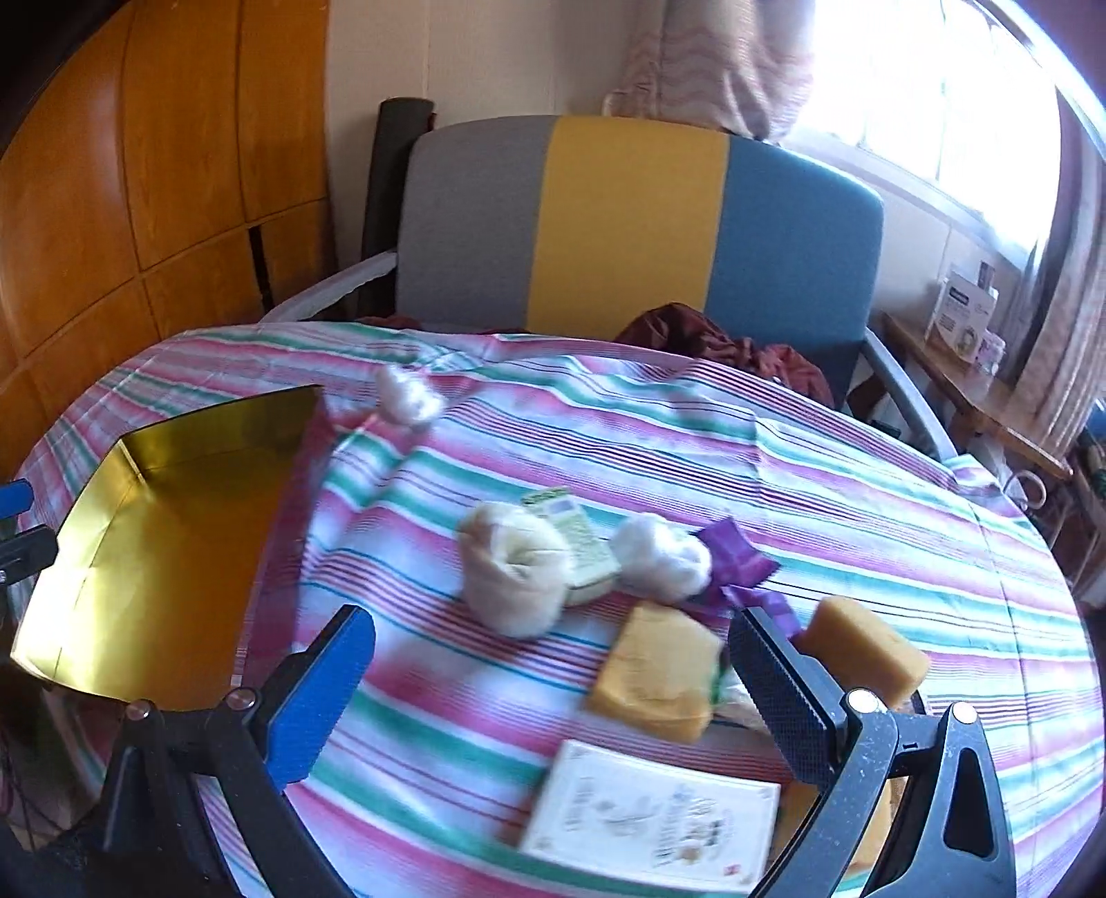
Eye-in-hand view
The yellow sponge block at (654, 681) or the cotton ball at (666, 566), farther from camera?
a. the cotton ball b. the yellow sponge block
a
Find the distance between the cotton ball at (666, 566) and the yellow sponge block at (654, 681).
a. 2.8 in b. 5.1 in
a
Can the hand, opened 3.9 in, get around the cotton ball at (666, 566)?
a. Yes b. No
a
